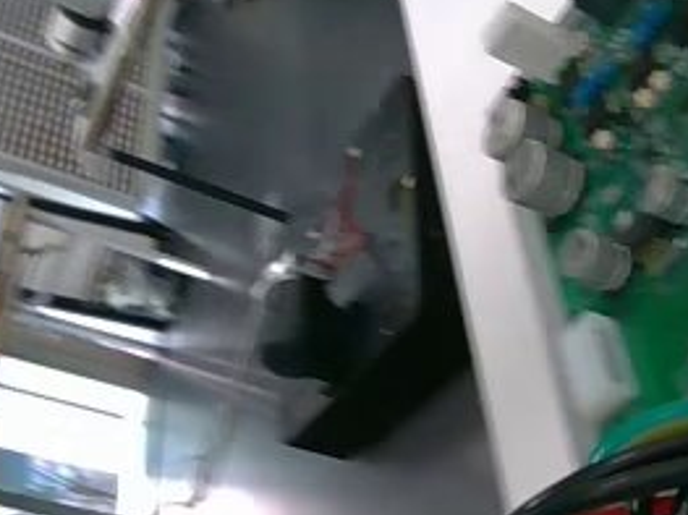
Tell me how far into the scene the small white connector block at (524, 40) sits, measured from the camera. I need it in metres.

0.295

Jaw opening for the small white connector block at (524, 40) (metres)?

0.016

